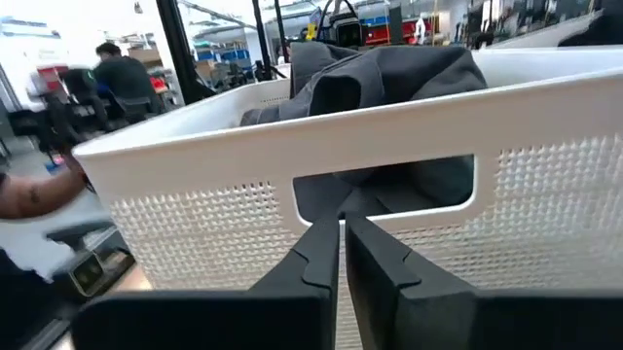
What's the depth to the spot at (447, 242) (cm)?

17.1 cm.

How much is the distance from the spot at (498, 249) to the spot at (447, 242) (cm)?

2.8 cm.

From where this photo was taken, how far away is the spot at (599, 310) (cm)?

3.4 cm.

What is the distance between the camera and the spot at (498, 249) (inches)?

6.7 in.

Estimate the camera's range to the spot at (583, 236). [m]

0.163 m.

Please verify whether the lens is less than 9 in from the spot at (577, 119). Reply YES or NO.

YES.

